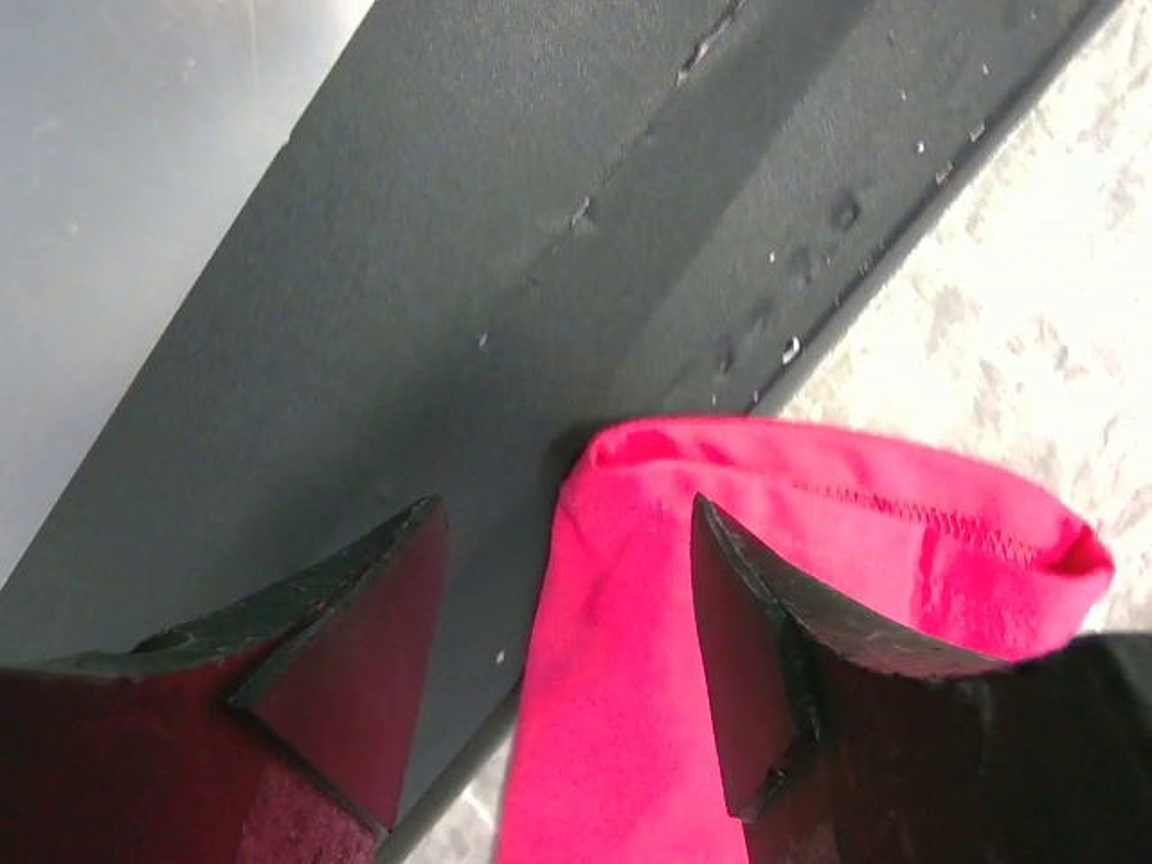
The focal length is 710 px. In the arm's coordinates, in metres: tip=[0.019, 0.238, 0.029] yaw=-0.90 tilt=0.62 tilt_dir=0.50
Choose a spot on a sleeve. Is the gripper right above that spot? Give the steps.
Sleeve: pixel (621, 720)
Where the gripper would land: (559, 486)
Offset right in the image ≈ 0.014 m
Offset up in the image ≈ -0.062 m
Image right, in the arm's axes = (cos(yaw), sin(yaw)) = (cos(-0.90), sin(-0.90)) = (0.622, -0.783)
Image up, in the arm's axes = (-sin(yaw), cos(yaw)) = (0.783, 0.622)
Move = offset right × image right + offset up × image up = 0.014 × (0.622, -0.783) + (-0.062) × (0.783, 0.622) = (-0.040, -0.050) m
Goal = tip + move = (0.019, 0.238) + (-0.040, -0.050) = (-0.021, 0.188) m
Length of the move = √((-0.040)² + (-0.050)²) = 0.064 m
Lined up (within 0.02 m)? 0.064 ≥ 0.02, so no
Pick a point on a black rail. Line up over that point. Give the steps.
Black rail: pixel (540, 234)
Where the gripper would land: (559, 486)
Offset right in the image ≈ -0.003 m
Offset up in the image ≈ 0.057 m
Image right, in the arm's axes = (cos(yaw), sin(yaw)) = (cos(-0.90), sin(-0.90)) = (0.622, -0.783)
Image up, in the arm's axes = (-sin(yaw), cos(yaw)) = (0.783, 0.622)
Move = offset right × image right + offset up × image up = -0.003 × (0.622, -0.783) + 0.057 × (0.783, 0.622) = (0.043, 0.038) m
Goal = tip + move = (0.019, 0.238) + (0.043, 0.038) = (0.062, 0.276) m
Length of the move = √(0.043² + 0.038²) = 0.057 m
Lined up to begin with (within 0.02 m)? 0.057 ≥ 0.02, so no
